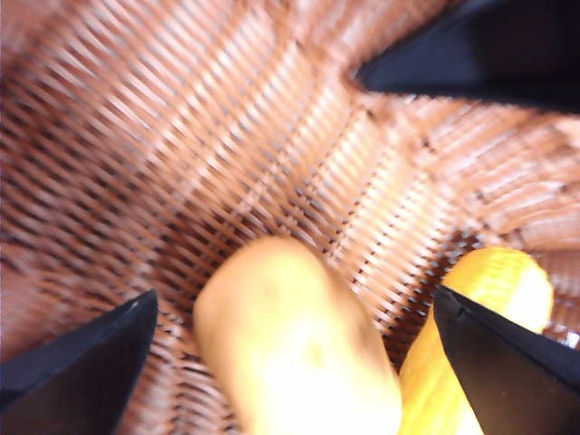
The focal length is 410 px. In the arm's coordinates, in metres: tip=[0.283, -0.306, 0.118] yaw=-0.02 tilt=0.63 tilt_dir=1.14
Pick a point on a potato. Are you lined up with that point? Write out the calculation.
Potato: at (290, 344)
Where the gripper would land, going straight down: (290, 301)
Offset right in the image: about 0.000 m
Offset up in the image: about -0.014 m
Image right, in the arm's axes = (cos(yaw), sin(yaw)) = (cos(-0.02), sin(-0.02)) = (1.000, -0.020)
Image up, in the arm's axes = (-sin(yaw), cos(yaw)) = (0.020, 1.000)
Move = offset right * image right + offset up * image up = 0.000 * (1.000, -0.020) + (-0.014) * (0.020, 1.000) = (0.000, -0.014) m
Target = tip + move = (0.283, -0.306) + (0.000, -0.014) = (0.283, -0.320) m
Length of the move = sqrt(0.000^2 + (-0.014)^2) = 0.014 m
Lined up (within 0.02 m)? 0.014 < 0.02, so yes
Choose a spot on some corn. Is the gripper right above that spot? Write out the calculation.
Corn: at (489, 290)
Where the gripper would land, going straight down: (290, 301)
Offset right in the image: about 0.097 m
Offset up in the image: about 0.005 m
Image right, in the arm's axes = (cos(yaw), sin(yaw)) = (cos(-0.02), sin(-0.02)) = (1.000, -0.020)
Image up, in the arm's axes = (-sin(yaw), cos(yaw)) = (0.020, 1.000)
Move = offset right * image right + offset up * image up = 0.097 * (1.000, -0.020) + 0.005 * (0.020, 1.000) = (0.097, 0.003) m
Target = tip + move = (0.283, -0.306) + (0.097, 0.003) = (0.380, -0.303) m
Length of the move = sqrt(0.097^2 + 0.003^2) = 0.097 m
Lined up (within 0.02 m)? 0.097 >= 0.02, so no
